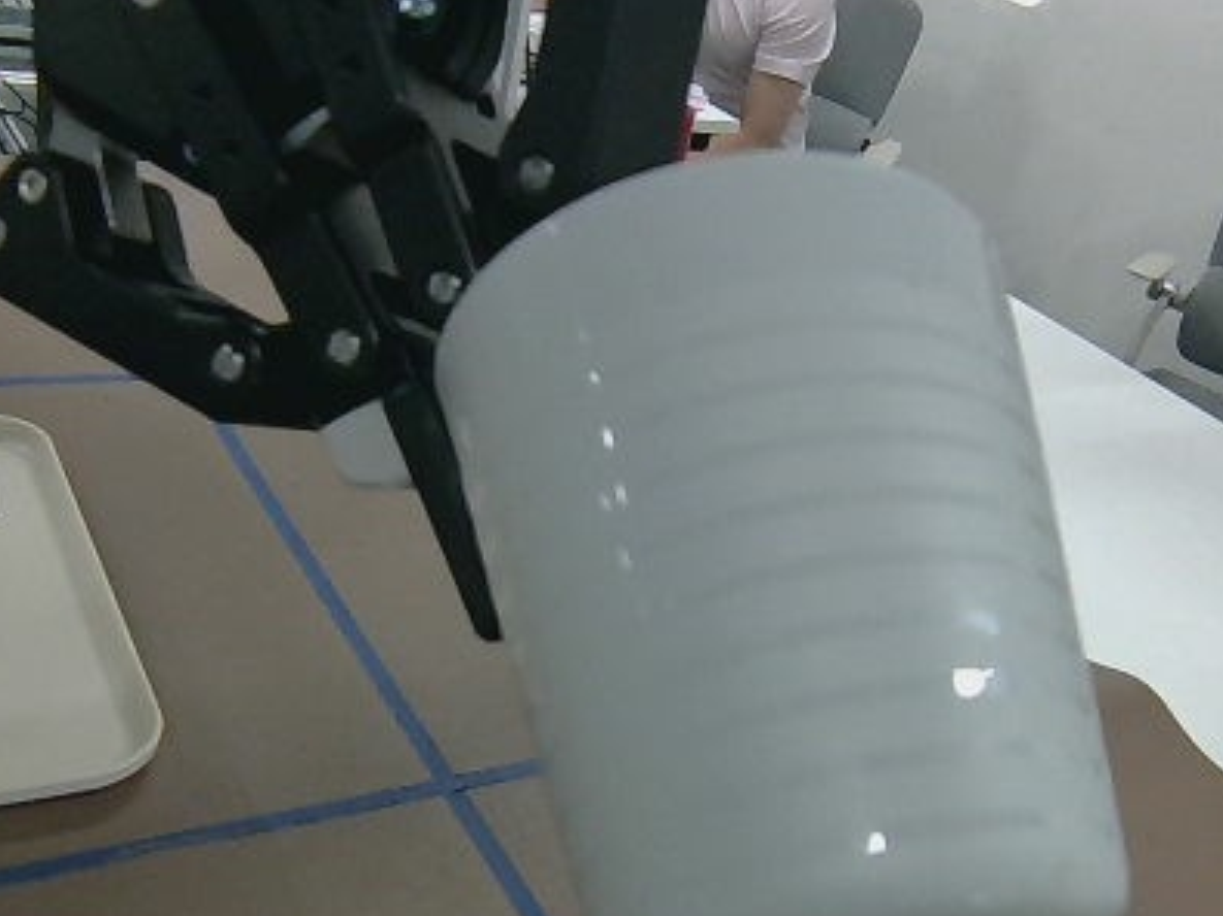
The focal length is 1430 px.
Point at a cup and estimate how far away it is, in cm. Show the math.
Position in the image: (732, 385)
Endpoints: (521, 669), (1053, 525)
Apparent span = √((1053 - 521)² + (669 - 525)²) = 551 px
Actual span ≈ 7.4 cm
Distance = focal length × actual span / apparent span = 1430 × 7.4 / 551 = 19.2 cm
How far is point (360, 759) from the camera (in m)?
0.628
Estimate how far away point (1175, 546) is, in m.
1.237
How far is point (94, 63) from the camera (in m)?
0.240
